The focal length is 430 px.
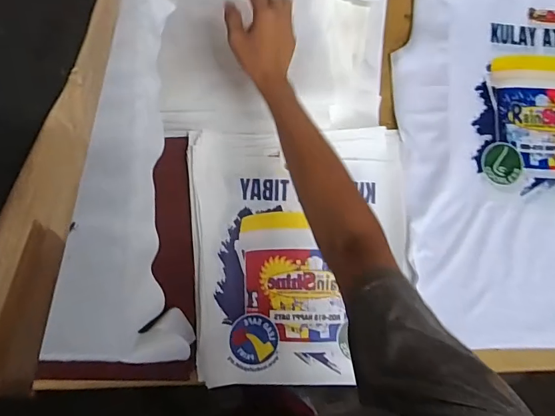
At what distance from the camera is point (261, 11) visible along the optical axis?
1.721 ft

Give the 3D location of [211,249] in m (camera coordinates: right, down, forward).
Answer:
(-0.102, 0.064, 0.657)

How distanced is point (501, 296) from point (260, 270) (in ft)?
1.397

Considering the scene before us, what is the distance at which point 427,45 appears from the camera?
27.65 inches

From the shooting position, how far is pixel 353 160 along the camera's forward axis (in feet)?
2.284

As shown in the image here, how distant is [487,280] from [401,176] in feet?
0.780

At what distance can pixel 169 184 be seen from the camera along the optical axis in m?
0.647

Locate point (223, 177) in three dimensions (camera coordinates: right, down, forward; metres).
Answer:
(-0.086, -0.047, 0.671)

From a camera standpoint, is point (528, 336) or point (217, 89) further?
point (528, 336)

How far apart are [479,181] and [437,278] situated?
6.95 inches

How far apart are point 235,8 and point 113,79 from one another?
205mm

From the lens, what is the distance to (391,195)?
2.253 ft

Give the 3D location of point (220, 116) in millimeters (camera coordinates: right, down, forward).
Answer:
(-89, -143, 669)

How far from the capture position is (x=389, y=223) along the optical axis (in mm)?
683

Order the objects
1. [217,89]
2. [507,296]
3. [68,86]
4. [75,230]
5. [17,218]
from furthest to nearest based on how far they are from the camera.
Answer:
[507,296]
[217,89]
[75,230]
[68,86]
[17,218]

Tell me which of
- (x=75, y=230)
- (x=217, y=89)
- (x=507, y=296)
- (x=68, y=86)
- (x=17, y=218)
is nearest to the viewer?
(x=17, y=218)

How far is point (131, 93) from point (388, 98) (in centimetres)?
43.4

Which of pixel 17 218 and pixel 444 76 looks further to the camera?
pixel 444 76

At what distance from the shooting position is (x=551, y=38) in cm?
73.8

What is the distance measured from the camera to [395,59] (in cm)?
71.4

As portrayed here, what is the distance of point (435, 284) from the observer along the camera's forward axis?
0.678 m

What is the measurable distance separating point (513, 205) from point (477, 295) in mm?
162

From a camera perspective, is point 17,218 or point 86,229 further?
point 86,229
